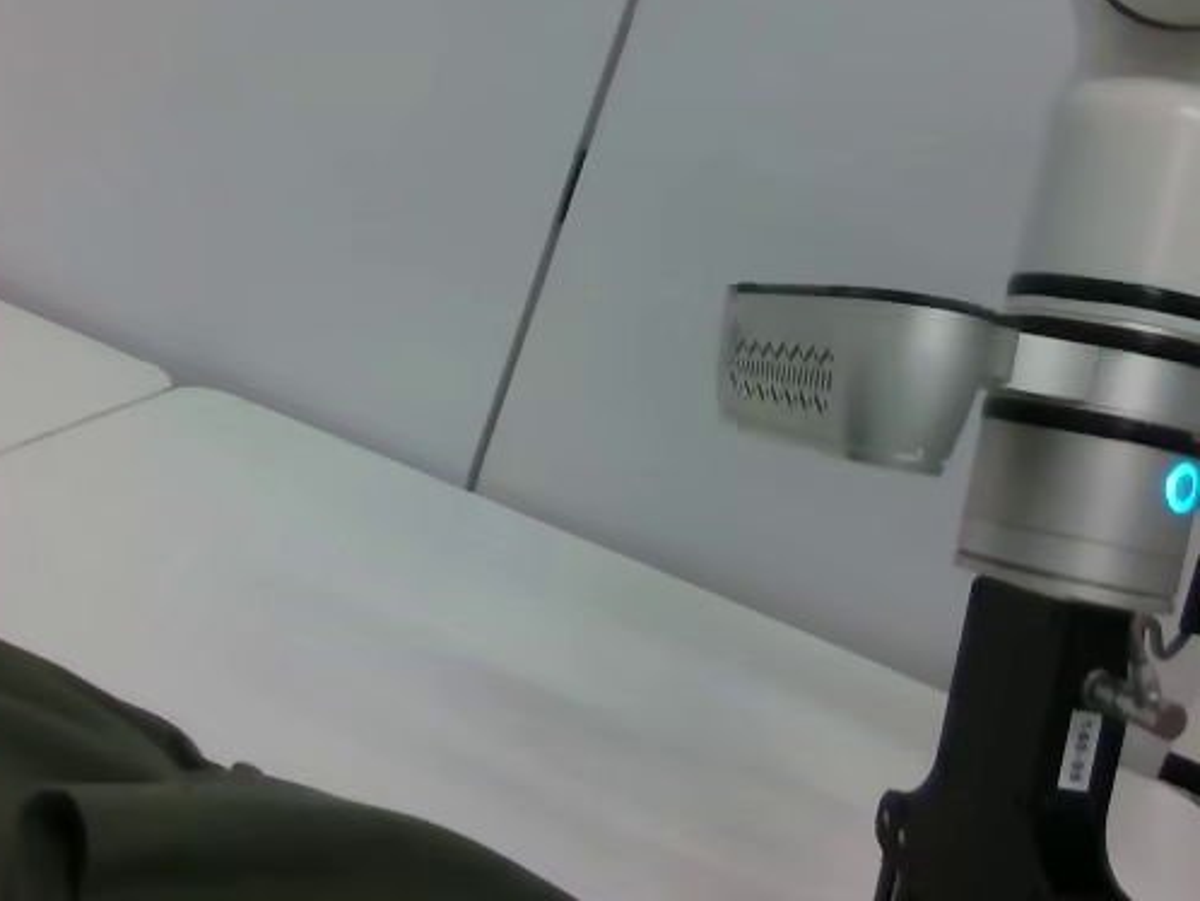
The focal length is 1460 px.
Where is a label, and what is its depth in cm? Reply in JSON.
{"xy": [1085, 731], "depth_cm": 38.3}
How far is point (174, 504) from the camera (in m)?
0.690
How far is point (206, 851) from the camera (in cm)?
39.6
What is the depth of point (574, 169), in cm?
79.3
